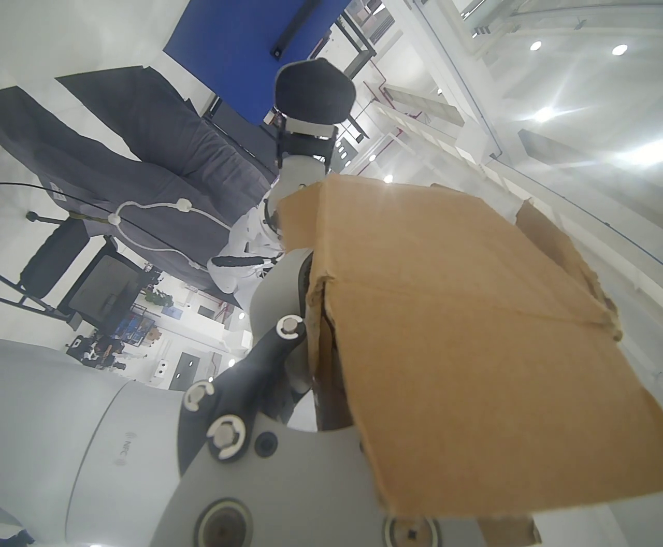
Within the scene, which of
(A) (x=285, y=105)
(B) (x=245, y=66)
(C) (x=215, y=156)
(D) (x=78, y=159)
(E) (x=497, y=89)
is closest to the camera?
(A) (x=285, y=105)

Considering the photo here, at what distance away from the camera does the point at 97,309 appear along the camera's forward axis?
4.432 feet

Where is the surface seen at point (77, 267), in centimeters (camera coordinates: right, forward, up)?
(-149.1, 143.3, 3.9)

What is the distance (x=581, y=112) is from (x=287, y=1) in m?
5.865

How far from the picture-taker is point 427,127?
6059 mm

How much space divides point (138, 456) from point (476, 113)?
249.89 inches

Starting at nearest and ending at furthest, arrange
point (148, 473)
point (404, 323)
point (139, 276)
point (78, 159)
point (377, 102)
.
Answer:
point (404, 323) → point (148, 473) → point (78, 159) → point (139, 276) → point (377, 102)

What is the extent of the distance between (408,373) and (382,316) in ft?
0.056

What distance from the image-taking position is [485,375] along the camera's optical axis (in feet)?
0.211

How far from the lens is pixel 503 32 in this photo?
4.139 meters

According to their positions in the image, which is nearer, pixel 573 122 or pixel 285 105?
pixel 285 105

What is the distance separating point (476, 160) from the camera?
502.2 centimetres

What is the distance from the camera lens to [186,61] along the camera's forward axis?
1.560 ft

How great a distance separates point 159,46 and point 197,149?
0.423 m

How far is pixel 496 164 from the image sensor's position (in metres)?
4.954

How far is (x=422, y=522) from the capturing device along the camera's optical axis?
0.047 metres

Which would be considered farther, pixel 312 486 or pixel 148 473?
pixel 148 473

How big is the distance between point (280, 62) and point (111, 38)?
330 millimetres

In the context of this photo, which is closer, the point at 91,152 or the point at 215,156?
the point at 91,152

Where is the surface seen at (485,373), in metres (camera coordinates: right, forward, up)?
(0.044, 0.065, -0.027)

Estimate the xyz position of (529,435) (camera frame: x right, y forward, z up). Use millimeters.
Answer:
(50, 56, -39)

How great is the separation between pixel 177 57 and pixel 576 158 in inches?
235.74

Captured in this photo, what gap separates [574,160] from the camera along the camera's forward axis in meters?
3.955
